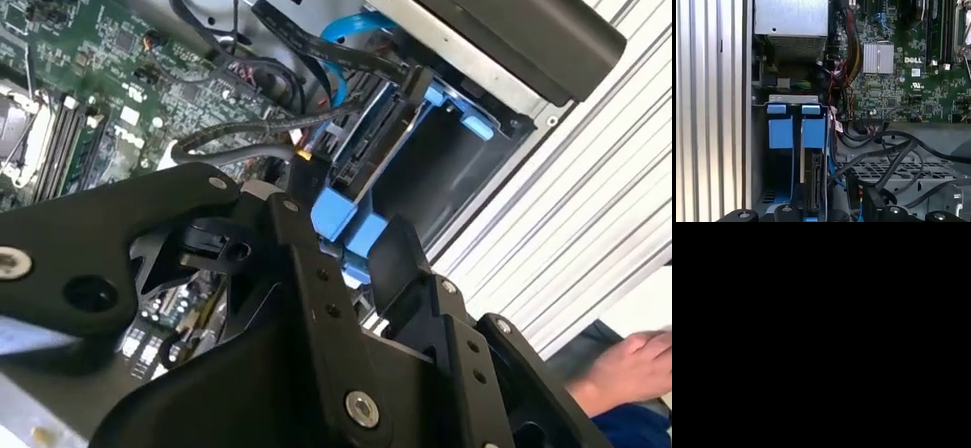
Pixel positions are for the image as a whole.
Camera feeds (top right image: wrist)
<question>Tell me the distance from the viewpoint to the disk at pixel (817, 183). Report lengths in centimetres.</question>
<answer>About 22.9 cm.</answer>
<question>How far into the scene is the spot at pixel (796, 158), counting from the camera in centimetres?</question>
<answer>Depth: 24.6 cm.</answer>
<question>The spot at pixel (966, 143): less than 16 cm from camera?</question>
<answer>No.</answer>
